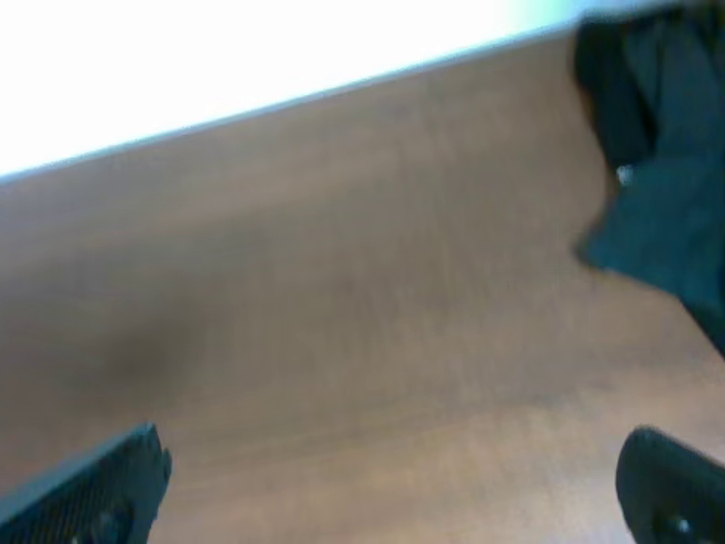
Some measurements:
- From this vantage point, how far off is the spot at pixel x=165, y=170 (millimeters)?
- Roughly 579 millimeters
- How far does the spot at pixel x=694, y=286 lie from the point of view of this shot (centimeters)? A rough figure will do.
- Roughly 41 centimeters
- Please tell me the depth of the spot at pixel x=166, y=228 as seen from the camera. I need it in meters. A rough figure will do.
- Roughly 0.54 meters
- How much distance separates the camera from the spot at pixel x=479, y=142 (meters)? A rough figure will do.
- Roughly 0.53 meters
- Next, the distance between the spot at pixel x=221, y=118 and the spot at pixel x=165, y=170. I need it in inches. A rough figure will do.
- Roughly 4 inches
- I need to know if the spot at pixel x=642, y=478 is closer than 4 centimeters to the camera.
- No
